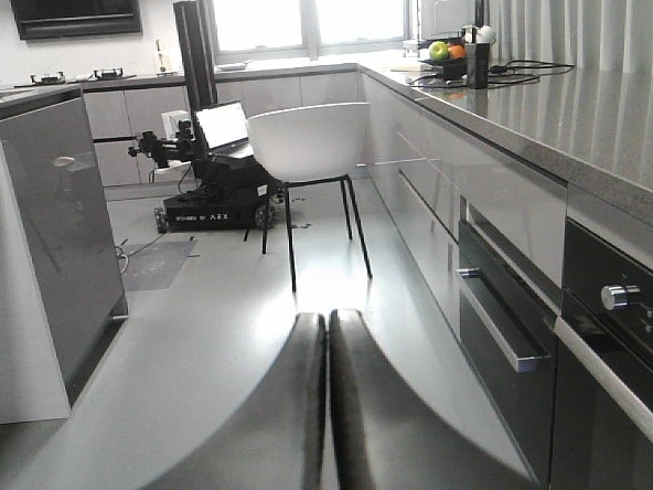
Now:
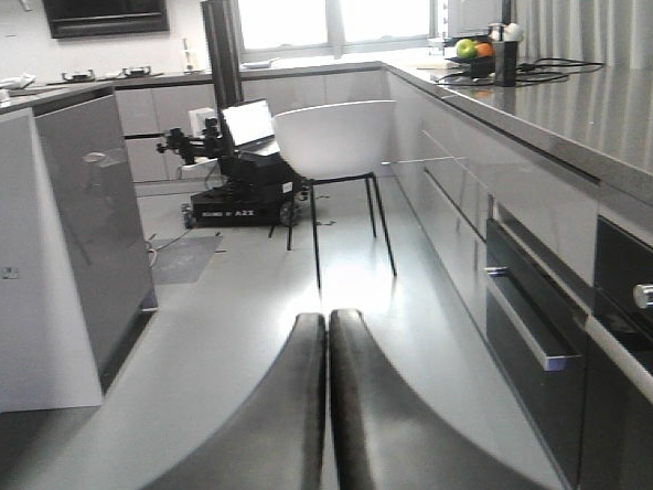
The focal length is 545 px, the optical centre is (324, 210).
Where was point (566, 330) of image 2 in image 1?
[537, 331]
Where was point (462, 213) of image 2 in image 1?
[436, 214]
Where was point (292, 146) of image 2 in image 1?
[267, 148]
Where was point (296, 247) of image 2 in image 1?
[271, 251]
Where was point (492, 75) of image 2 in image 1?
[464, 77]
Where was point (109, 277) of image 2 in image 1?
[77, 284]
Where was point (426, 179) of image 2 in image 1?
[401, 180]
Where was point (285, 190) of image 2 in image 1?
[260, 193]
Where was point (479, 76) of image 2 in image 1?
[452, 78]
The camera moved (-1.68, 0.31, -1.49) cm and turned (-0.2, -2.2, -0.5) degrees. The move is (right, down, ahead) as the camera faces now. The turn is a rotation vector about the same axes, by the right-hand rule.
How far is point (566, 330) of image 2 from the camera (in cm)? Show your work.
Match in image 1: (537, 331)
Lens distortion: small
Corrected for the turn = (537, 331) rotated by (0.2, 2.2, 0.5) degrees = (560, 333)
Parallax in x = 560 - 566 = -6 px, too small to triangulate
Estimated depth ≈ 106.7 cm
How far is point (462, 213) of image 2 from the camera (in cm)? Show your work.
Match in image 1: (436, 214)
Lens distortion: small
Corrected for the turn = (436, 214) rotated by (0.2, 2.2, 0.5) degrees = (458, 213)
Parallax in x = 458 - 462 = -4 px, too small to triangulate
Estimated depth ≈ 189.9 cm
